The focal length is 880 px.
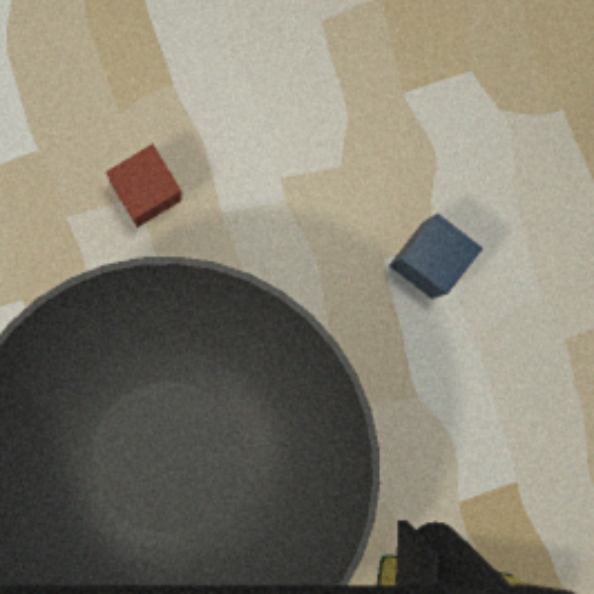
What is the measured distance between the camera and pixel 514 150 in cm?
43.8

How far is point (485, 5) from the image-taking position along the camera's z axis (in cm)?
44.2

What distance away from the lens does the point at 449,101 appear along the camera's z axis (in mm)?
436

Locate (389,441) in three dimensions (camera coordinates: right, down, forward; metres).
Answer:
(0.043, 0.068, 0.419)

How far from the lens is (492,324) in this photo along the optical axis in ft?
1.409

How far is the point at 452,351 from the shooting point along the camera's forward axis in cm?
42.6

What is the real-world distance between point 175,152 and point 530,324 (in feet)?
0.609

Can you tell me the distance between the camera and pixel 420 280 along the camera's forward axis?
1.347ft

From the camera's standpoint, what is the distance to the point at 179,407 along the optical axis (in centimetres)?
40.4

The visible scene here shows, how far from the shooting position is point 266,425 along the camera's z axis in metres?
0.405

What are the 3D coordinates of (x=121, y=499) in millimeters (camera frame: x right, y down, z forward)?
(-81, 94, 397)

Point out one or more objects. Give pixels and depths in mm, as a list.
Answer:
- cube (144, 186): 390 mm
- bowl (164, 436): 402 mm
